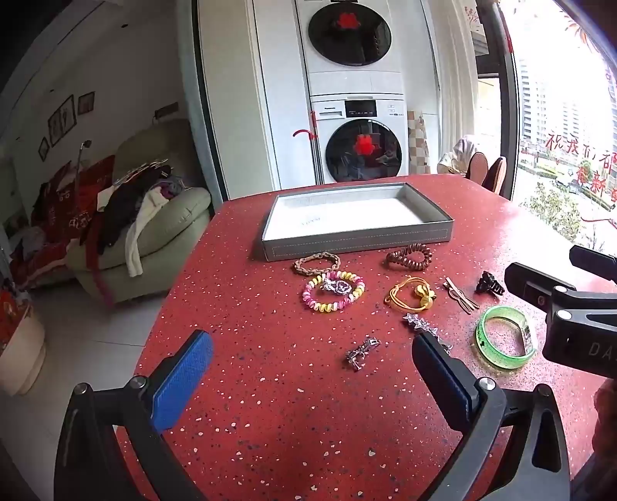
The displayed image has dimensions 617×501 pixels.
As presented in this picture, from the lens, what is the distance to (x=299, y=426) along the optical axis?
152 mm

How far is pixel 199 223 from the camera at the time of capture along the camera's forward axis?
1.044m

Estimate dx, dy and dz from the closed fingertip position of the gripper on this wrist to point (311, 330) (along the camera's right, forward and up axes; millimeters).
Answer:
(1, 103, -32)

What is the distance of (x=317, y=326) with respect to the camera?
23.7 cm

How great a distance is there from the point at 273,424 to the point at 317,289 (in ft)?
0.541

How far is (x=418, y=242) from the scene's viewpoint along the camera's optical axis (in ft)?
1.087

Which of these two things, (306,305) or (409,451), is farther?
(306,305)

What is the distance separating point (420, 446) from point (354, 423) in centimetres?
5.5

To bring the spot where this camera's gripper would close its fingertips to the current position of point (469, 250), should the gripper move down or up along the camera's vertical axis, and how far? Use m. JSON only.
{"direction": "up", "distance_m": 0.055}

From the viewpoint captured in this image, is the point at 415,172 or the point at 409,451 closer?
the point at 409,451

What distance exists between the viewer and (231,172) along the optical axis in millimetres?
1136

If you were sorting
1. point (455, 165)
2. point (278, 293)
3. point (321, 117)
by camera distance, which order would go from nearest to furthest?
point (278, 293)
point (455, 165)
point (321, 117)

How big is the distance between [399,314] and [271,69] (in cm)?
150.5

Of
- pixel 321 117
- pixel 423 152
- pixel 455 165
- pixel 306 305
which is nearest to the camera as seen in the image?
pixel 306 305

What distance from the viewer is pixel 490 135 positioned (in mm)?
1139

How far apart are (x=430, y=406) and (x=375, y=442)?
0.174 feet

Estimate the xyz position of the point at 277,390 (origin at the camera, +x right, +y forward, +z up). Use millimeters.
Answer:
(-29, 181, -108)

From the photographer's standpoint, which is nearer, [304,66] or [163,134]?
[304,66]

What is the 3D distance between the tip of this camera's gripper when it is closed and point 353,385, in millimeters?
87

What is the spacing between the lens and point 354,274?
28.5cm

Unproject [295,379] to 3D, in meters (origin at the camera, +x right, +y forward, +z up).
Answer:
(-0.014, 0.188, -0.100)

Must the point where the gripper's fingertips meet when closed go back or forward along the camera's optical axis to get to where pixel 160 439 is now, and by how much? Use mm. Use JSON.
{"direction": "back", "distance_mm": 89}

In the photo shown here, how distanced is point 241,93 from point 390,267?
1115mm

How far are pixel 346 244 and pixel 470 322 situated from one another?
19.4 centimetres

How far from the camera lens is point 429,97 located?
1.250m

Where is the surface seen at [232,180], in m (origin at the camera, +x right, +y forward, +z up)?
(-0.419, 1.160, 0.442)

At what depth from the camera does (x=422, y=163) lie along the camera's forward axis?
1.430m
